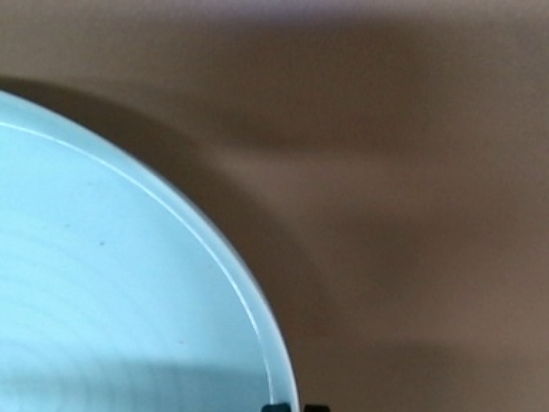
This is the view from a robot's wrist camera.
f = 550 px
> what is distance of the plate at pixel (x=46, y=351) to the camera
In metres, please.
approximately 0.167 m
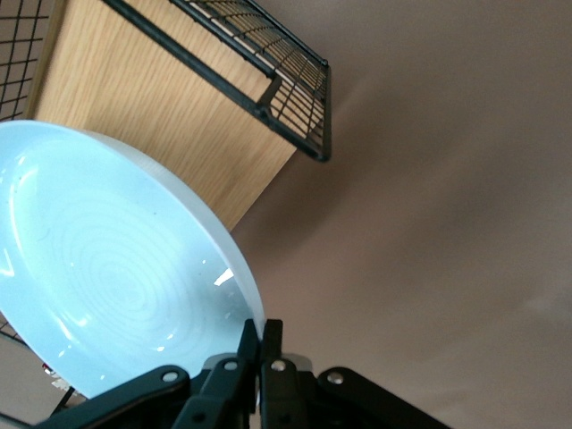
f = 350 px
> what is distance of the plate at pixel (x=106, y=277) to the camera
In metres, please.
approximately 0.179 m
